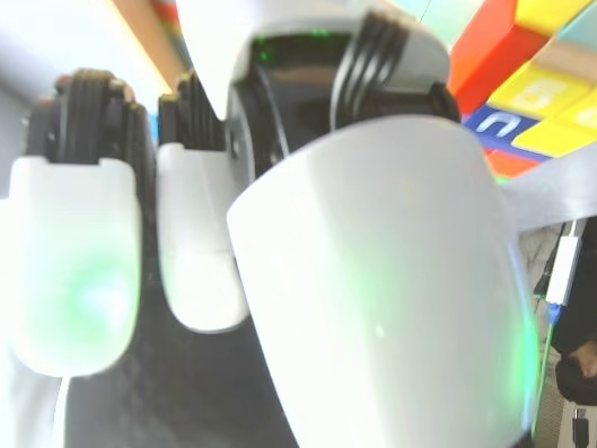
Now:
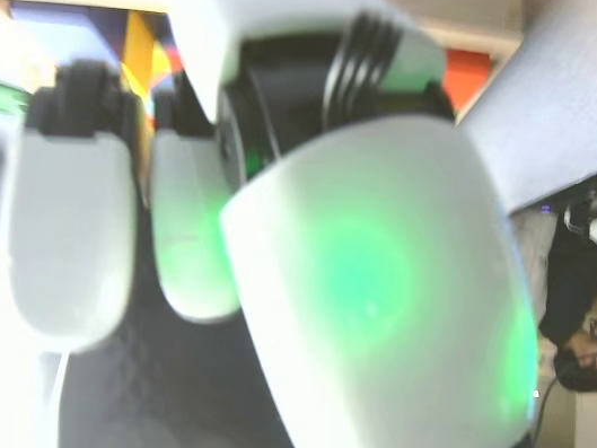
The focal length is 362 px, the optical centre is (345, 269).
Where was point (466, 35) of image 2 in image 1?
out of view
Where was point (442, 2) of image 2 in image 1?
out of view
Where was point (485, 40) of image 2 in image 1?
out of view
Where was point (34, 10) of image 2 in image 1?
out of view
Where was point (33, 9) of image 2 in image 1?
out of view
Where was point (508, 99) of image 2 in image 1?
out of view
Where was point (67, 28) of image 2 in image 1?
out of view
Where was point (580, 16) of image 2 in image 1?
out of view
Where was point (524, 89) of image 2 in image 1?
out of view
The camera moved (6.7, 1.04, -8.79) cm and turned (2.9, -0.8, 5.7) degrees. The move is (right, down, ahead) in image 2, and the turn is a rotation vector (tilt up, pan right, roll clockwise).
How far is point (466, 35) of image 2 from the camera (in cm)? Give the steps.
Same point in image 1: out of view, so can't triangulate
Depth by eye ≈ 13.7 cm
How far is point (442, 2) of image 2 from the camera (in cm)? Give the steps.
Same point in image 1: out of view, so can't triangulate
Depth by eye ≈ 13.6 cm
